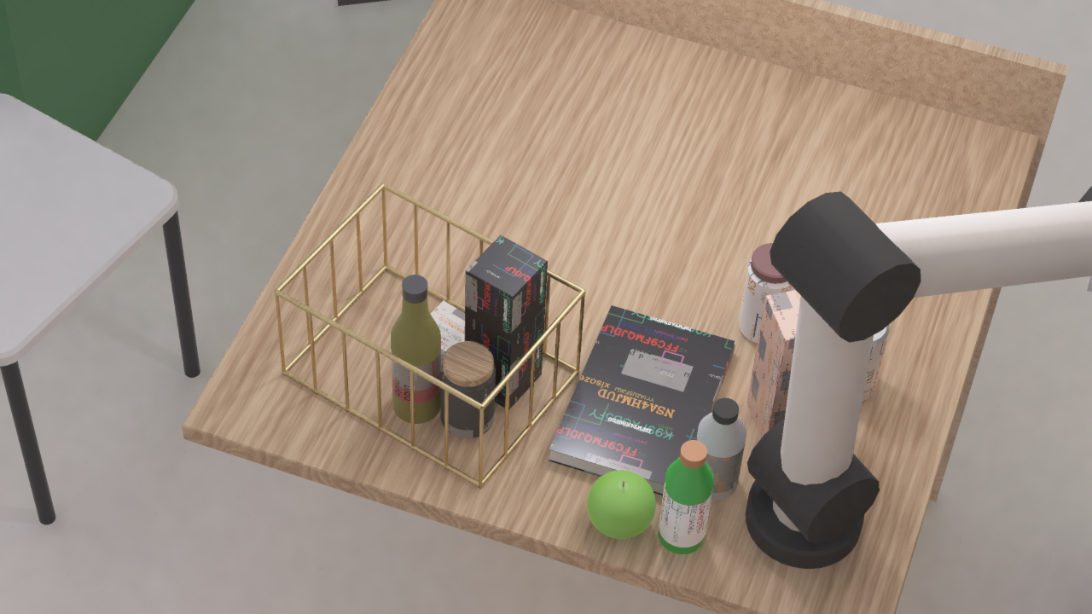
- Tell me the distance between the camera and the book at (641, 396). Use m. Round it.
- It's about 2.7 m away.
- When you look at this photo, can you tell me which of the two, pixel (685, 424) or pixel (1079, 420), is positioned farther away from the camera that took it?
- Pixel (1079, 420) is further.
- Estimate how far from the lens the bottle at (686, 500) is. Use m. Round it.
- It's about 2.5 m away.
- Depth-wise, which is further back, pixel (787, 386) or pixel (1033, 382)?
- Pixel (1033, 382) lies farther out.
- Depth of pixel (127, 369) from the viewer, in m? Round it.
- 3.8 m or so.
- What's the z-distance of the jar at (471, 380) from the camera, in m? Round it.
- 2.6 m or so.
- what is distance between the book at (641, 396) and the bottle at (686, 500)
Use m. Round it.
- Close to 0.2 m.
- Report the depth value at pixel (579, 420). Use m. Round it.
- 2.7 m or so.
